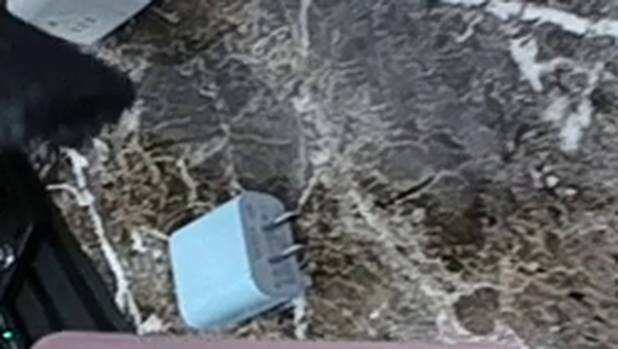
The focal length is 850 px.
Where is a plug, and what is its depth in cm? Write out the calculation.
Location: (236, 258)
Edges: (177, 287), (292, 236)
Size in the image = sqrt((292 - 177)**2 + (287 - 236)**2) = 126 px
True size ~ 4.9 cm
Depth = focal length * true size / size in the image = 850 * 4.9 / 126 = 33.1 cm
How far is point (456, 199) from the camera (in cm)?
27.7
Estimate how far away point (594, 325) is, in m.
0.238
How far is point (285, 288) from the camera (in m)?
0.315
